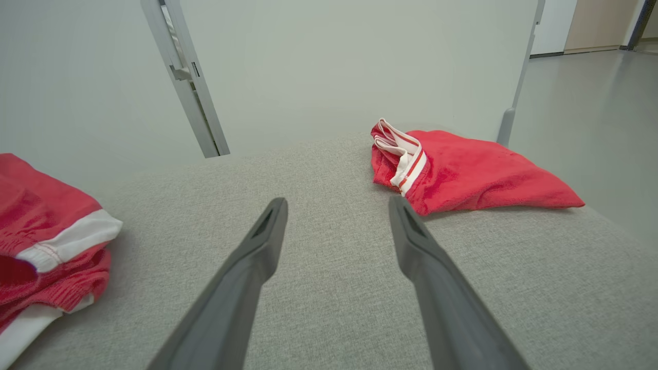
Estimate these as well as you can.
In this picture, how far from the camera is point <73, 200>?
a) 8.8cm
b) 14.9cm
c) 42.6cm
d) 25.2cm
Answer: d)
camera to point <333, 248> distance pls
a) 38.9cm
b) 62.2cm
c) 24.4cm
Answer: c)
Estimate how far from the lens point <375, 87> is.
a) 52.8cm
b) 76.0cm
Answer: b)
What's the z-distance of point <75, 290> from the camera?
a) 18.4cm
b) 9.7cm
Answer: a)
